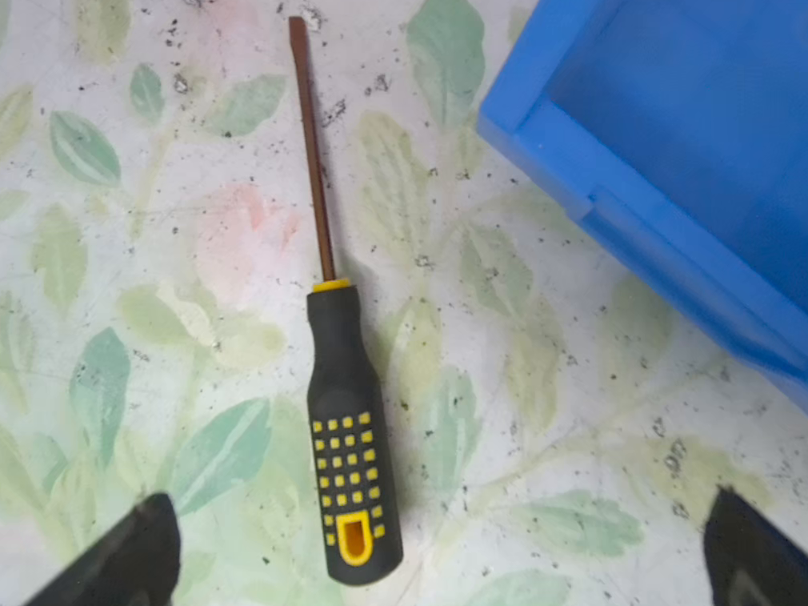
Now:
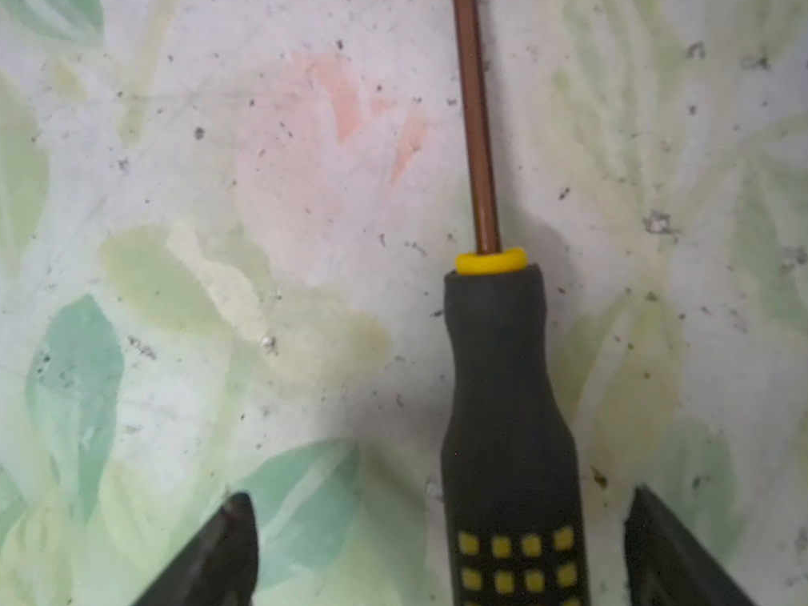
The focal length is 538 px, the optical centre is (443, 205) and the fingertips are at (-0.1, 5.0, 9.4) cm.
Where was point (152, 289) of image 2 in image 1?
[147, 320]
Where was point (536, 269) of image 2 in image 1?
[354, 288]
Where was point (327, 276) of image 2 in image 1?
[248, 304]
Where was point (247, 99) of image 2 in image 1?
[201, 210]
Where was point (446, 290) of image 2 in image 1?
[307, 303]
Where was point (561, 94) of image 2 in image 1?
[368, 197]
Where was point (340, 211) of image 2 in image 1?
[254, 267]
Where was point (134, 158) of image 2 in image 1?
[137, 247]
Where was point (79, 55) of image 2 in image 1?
[106, 192]
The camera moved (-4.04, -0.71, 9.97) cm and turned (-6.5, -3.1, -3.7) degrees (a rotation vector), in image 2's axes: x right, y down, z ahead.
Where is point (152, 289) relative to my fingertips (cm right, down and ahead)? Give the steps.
Same point in image 1: (147, 320)
Lens distortion: small, but non-square pixels can throw off triangulation
Estimated depth: about 12.2 cm
Right of the camera = (x - centre x) * depth / focal length = (152 - 443) * 12.2 / 538 = -6.6 cm
Down from the camera = (y - centre y) * depth / focal length = (289 - 205) * 12.2 / 538 = 1.9 cm
From the fingertips = (right, down, depth) - fingertips = (-6.6, 1.9, 12.2) - (-0.1, 5.0, 9.4) = (-6.5, -3.1, 2.8) cm
Between the fingers? no
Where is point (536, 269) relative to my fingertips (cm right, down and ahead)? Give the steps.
Same point in image 1: (354, 288)
Lens distortion: small
Without the rotation = (354, 288) rotated by (6.5, 3.1, 3.7) degrees = (381, 221)
Parallax in x = 381 - 536 = -155 px
Pixels from centre = 381 - 443 = -62 px
Depth = (focal length * move right - pixels from centre * move ahead) / parallax = (538 * (-4.04) - (-62) * 9.97) / (-155) = (-2173.52 - (-618.14)) / (-155) = -1555.38 / (-155) = 10.0 cm
Right of the camera = (x - centre x) * depth / focal length = (536 - 443) * 10.0 / 538 = 1.7 cm
Down from the camera = (y - centre y) * depth / focal length = (269 - 205) * 10.0 / 538 = 1.2 cm
From the fingertips = (right, down, depth) - fingertips = (1.7, 1.2, 10.0) - (-0.1, 5.0, 9.4) = (1.8, -3.8, 0.6) cm
Between the fingers? no
